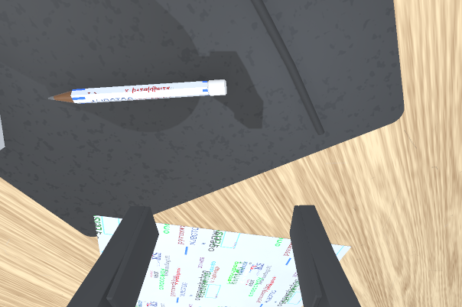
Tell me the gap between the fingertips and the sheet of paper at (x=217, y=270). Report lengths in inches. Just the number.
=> 8.9
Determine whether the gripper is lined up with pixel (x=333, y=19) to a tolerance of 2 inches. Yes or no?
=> No.
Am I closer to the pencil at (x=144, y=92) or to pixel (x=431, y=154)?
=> pencil at (x=144, y=92)
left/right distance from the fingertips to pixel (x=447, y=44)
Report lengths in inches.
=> right 5.9
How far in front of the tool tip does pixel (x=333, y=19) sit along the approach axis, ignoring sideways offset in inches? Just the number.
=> 3.4
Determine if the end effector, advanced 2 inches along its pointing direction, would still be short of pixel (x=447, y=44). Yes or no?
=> Yes.
